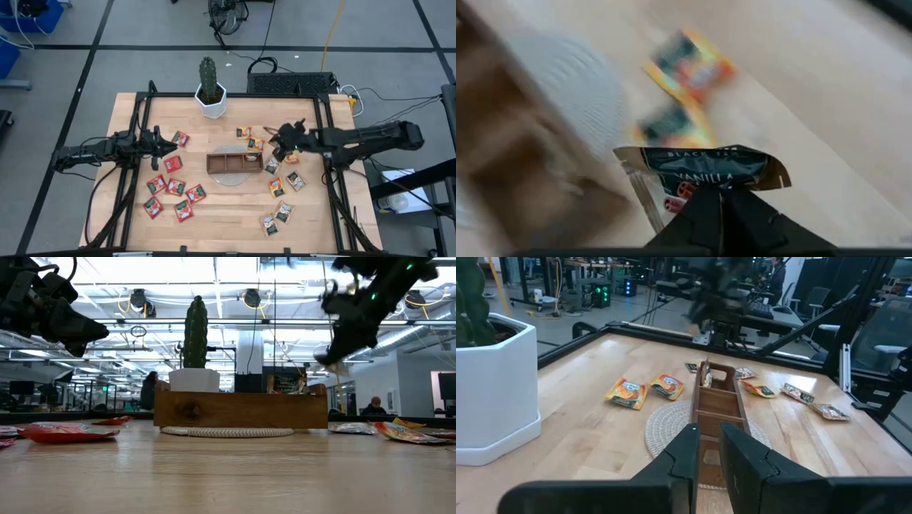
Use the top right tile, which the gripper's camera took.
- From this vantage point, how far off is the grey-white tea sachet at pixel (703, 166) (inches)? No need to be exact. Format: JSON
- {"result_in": 4}
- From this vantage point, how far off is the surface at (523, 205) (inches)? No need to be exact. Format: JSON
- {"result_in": 9}
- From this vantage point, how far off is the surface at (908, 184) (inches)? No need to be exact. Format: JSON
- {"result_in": 9}
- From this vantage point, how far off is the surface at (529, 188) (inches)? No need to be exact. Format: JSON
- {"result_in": 10}
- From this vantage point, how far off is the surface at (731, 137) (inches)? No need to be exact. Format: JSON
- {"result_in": 10}
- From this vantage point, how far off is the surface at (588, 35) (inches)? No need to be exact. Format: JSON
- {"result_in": 12}
